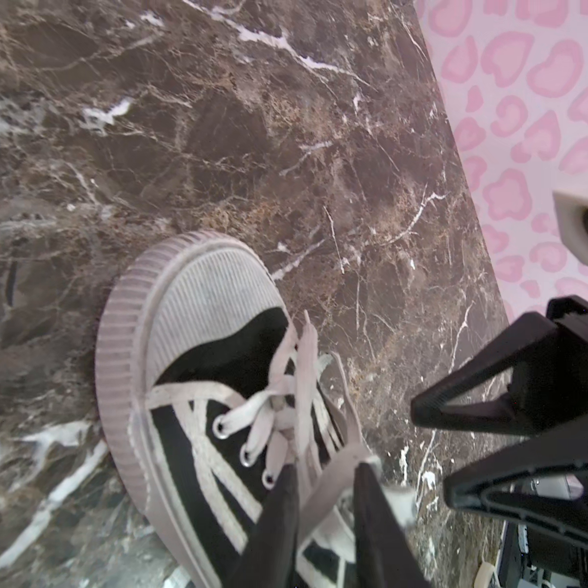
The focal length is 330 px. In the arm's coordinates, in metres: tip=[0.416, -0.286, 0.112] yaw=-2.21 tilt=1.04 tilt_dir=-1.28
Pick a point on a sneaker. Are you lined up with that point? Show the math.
Sneaker: pixel (214, 407)
Going straight down, the gripper lands at: (216, 461)
Error right in the picture ≈ -0.001 m
Error up in the picture ≈ 0.019 m
Picture right, in the arm's axes = (cos(yaw), sin(yaw)) = (cos(-2.21), sin(-2.21)) = (-0.597, -0.803)
Picture up, in the arm's axes = (-sin(yaw), cos(yaw)) = (0.803, -0.597)
Move = error right × picture right + error up × picture up = -0.001 × (-0.597, -0.803) + 0.019 × (0.803, -0.597) = (0.016, -0.011) m
Goal = tip + move = (0.416, -0.286) + (0.016, -0.011) = (0.432, -0.297) m
Distance to move = √(0.016² + (-0.011)²) = 0.019 m
Lined up (within 0.02 m)? 0.019 < 0.02, so yes
